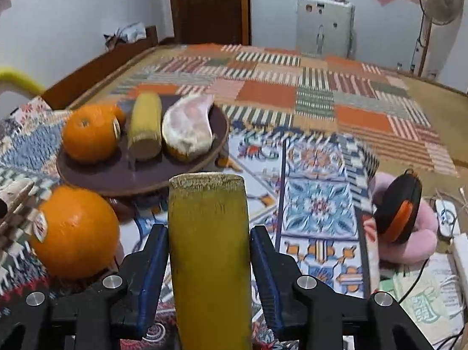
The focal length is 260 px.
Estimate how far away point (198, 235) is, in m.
0.104
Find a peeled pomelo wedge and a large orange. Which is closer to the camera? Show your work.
Peeled pomelo wedge: at (187, 131), depth: about 25.5 cm
Large orange: at (76, 228), depth: about 14.4 cm
Depths: 14.4 < 25.5
Closer to the camera: large orange
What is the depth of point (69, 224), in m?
0.143
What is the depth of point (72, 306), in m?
0.067
